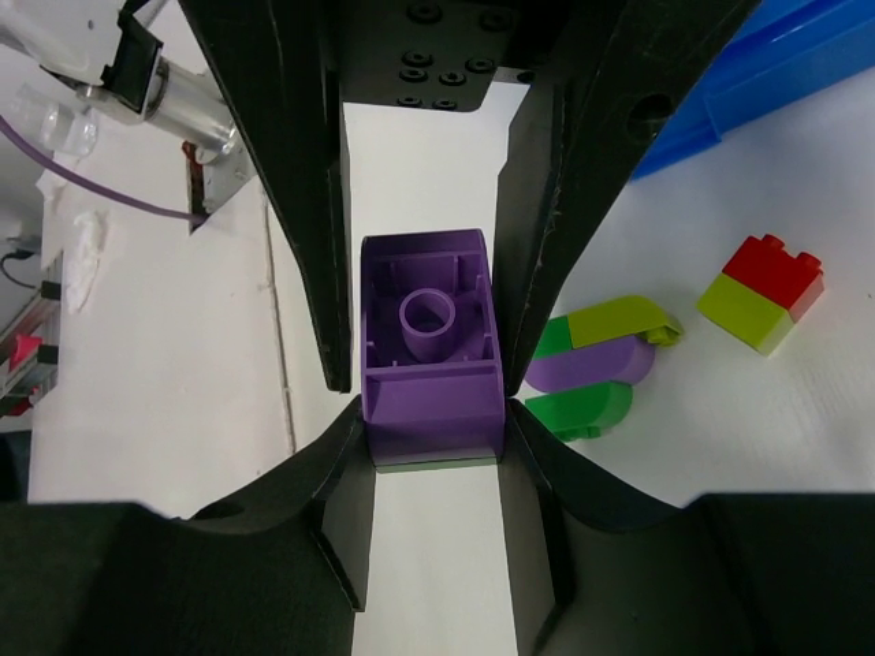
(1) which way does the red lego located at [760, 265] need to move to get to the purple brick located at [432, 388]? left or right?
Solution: Left
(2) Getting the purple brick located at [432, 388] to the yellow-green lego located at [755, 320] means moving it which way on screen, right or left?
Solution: Right
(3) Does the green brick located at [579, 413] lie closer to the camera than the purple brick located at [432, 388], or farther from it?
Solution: Farther
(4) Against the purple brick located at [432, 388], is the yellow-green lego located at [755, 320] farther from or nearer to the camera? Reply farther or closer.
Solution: Farther
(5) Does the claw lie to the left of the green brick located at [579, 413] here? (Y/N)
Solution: Y
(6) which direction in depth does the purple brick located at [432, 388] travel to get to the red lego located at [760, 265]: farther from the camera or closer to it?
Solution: Farther
